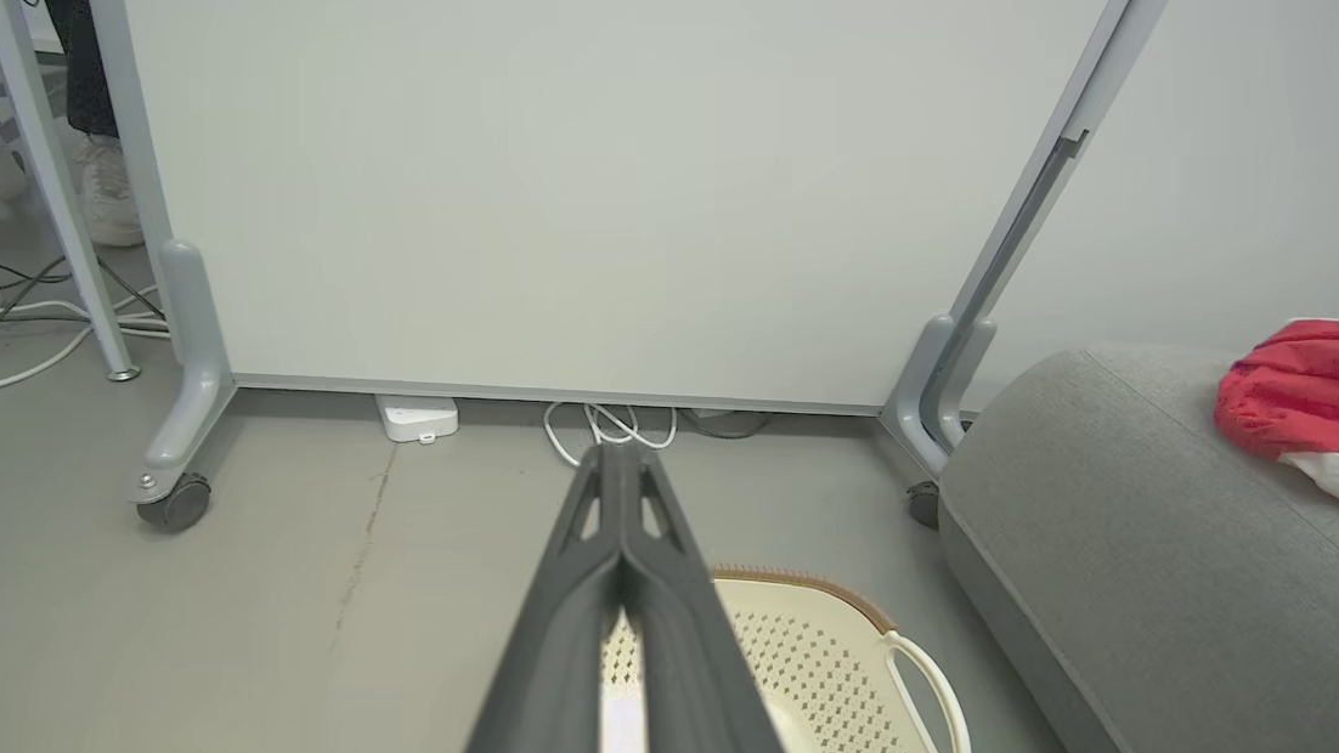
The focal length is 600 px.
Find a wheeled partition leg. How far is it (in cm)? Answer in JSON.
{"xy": [169, 490], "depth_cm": 57.9}
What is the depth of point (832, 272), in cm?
75.5
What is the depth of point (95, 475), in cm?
64.7
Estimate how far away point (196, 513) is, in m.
0.623
